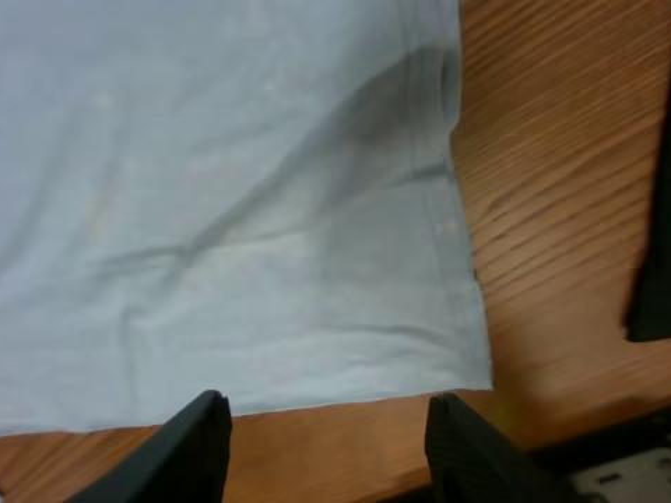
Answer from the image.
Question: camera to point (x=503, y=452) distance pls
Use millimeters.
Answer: 67mm

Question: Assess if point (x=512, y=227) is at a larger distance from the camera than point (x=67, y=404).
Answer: no

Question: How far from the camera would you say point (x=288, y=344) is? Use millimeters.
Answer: 303mm

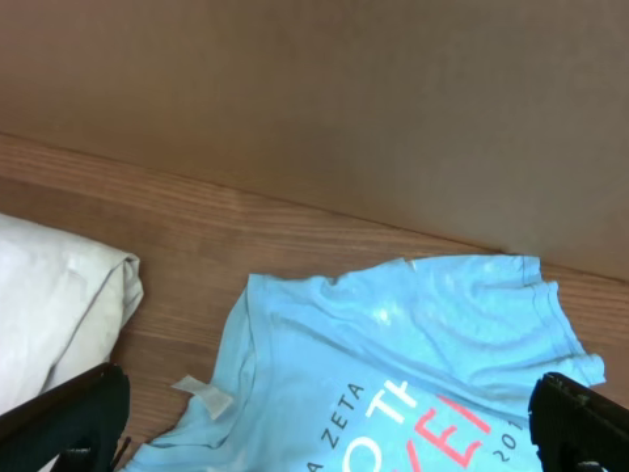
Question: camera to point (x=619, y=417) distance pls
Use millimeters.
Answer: 68mm

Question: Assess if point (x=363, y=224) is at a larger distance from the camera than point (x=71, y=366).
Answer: yes

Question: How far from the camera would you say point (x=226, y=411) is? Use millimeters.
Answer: 374mm

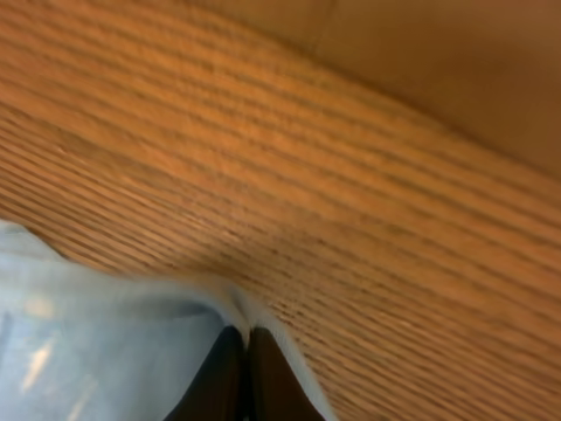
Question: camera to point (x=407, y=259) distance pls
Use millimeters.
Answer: 137mm

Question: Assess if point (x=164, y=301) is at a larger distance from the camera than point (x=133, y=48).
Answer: no

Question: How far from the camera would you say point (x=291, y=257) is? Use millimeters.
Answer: 128mm

